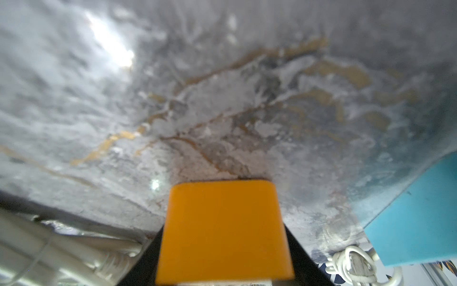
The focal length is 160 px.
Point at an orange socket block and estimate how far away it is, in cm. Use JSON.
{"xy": [222, 210], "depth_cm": 6.3}
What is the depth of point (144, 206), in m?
0.085
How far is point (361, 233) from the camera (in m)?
0.193
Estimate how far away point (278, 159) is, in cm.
6.2
